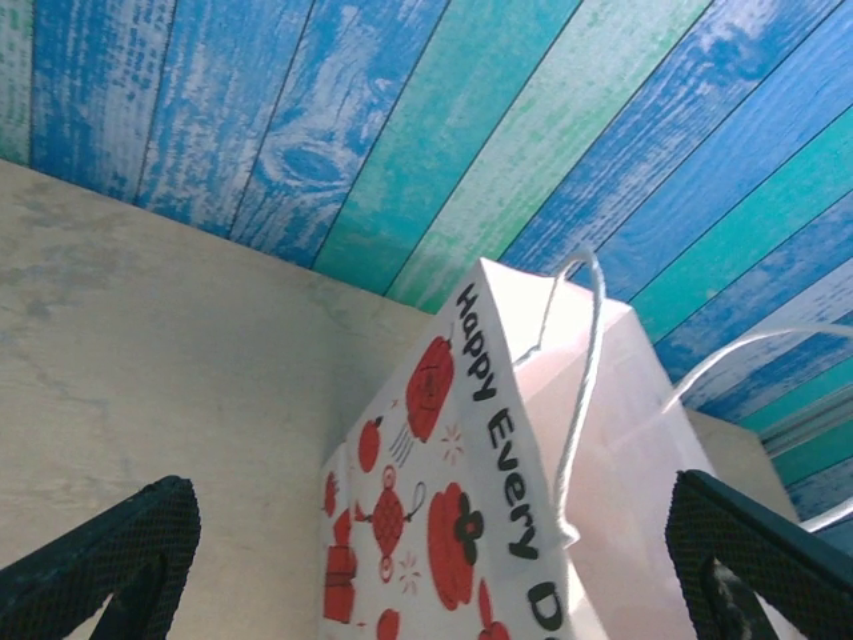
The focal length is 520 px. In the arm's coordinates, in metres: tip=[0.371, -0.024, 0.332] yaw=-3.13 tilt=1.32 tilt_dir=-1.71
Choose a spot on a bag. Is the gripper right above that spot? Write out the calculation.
Bag: at (467, 507)
Spot straight below the gripper: below the image
Gap right in the image ≈ 0.083 m
Gap up in the image ≈ 0.067 m
Image right, in the arm's axes = (cos(yaw), sin(yaw)) = (cos(-3.13), sin(-3.13)) = (-1.000, -0.012)
Image up, in the arm's axes = (-sin(yaw), cos(yaw)) = (0.012, -1.000)
Move = gap right × image right + gap up × image up = 0.083 × (-1.000, -0.012) + 0.067 × (0.012, -1.000) = (-0.082, -0.068) m
New position = tip + move = (0.371, -0.024) + (-0.082, -0.068) = (0.289, -0.092) m
Distance to move = √((-0.082)² + (-0.068)²) = 0.107 m
Lined up (within 0.02 m)? 0.107 ≥ 0.02, so no
